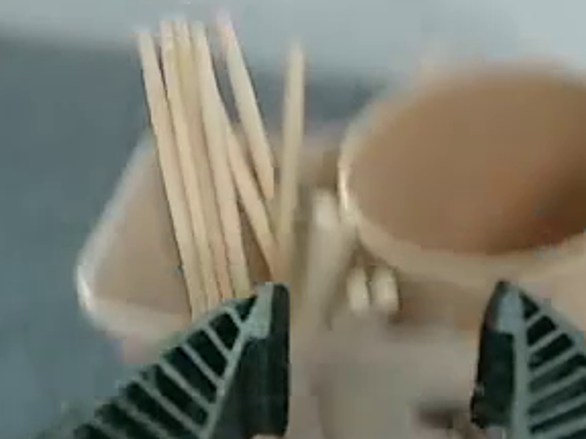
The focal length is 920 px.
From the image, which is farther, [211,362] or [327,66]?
[327,66]

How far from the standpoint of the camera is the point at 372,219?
22.9 cm

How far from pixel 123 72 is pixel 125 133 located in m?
0.068

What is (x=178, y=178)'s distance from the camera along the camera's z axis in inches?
11.03

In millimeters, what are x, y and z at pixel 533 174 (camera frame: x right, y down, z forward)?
(66, -12, 248)

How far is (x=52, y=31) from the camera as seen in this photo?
25.19 inches

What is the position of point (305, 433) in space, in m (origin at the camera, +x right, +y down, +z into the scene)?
(0.004, 0.058, 0.257)

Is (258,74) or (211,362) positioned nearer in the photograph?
(211,362)

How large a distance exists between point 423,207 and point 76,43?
438mm

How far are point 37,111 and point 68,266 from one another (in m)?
0.149

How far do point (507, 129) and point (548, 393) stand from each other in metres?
0.147

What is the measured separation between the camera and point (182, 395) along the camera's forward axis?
4.26 inches

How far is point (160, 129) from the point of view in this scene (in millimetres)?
269

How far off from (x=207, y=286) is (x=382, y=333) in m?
0.092

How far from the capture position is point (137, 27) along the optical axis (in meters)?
0.600

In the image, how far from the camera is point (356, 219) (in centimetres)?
20.9

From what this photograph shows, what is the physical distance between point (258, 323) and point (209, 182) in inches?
6.54

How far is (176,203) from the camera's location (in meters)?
0.282

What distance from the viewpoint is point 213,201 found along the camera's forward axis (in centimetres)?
28.5

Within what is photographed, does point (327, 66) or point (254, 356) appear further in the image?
point (327, 66)

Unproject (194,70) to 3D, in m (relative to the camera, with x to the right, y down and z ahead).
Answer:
(-0.028, -0.042, 0.259)
